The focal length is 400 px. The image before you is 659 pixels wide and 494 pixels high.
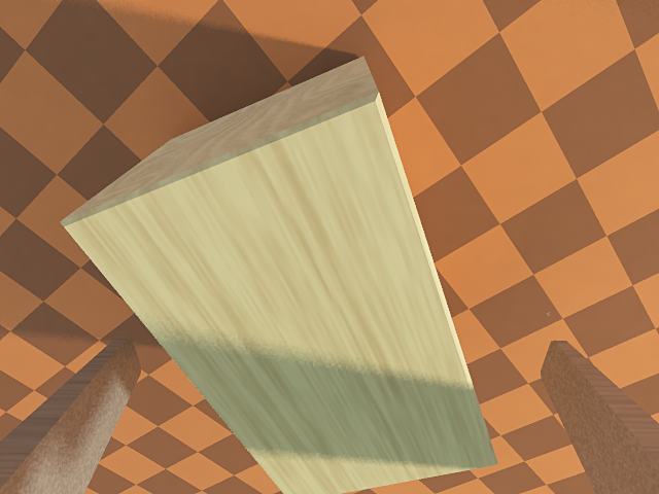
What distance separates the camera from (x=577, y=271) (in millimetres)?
109

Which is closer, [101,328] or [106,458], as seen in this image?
[101,328]

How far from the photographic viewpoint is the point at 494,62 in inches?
3.29

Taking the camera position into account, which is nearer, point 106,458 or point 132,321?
point 132,321

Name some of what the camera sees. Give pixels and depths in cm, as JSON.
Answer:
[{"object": "block", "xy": [297, 288], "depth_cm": 6.1}]

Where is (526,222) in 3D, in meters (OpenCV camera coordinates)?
(0.051, -0.006, 0.102)

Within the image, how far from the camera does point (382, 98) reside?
88mm

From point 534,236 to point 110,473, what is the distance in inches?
7.36

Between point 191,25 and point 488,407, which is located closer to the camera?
point 191,25

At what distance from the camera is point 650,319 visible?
4.60 inches

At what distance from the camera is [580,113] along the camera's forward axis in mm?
88

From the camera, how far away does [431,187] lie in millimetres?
98

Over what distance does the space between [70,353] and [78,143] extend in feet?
0.245

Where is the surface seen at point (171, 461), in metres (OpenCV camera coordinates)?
(-0.064, 0.087, 0.162)

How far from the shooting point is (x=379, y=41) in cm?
8.2

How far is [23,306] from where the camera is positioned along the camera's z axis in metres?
0.122

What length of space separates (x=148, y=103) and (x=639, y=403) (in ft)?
0.575

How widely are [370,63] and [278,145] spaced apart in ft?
0.152
